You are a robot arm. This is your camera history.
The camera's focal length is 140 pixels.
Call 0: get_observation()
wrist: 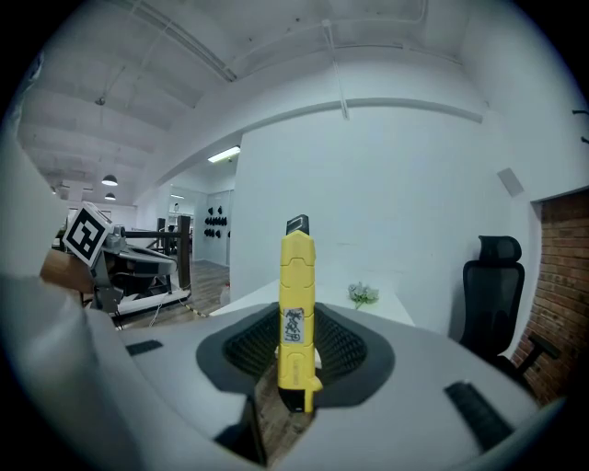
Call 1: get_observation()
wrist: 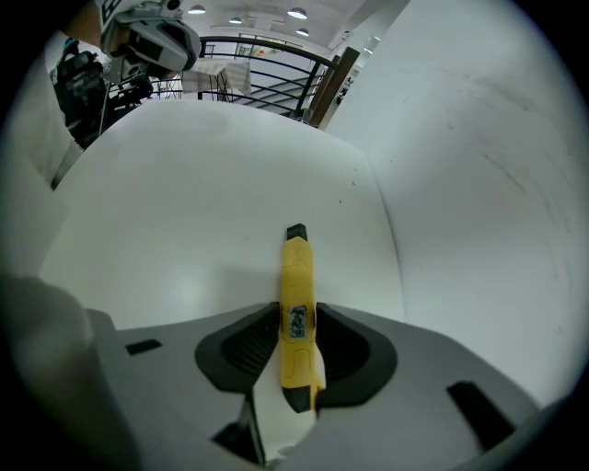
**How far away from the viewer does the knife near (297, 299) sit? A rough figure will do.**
4 in.

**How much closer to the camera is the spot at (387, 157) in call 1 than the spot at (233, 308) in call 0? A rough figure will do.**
12 in.

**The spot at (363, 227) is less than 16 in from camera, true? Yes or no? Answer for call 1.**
Yes.

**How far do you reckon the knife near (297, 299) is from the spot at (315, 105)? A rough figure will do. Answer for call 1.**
88 in.

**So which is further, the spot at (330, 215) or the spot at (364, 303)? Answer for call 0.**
The spot at (330, 215).

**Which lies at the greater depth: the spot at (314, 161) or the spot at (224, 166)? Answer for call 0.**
The spot at (224, 166).

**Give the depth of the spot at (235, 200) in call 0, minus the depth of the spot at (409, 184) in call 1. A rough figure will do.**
42 in.

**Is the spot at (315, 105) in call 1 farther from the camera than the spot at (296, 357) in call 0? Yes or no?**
Yes.

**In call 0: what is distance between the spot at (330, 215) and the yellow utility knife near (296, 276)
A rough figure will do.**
33 in.

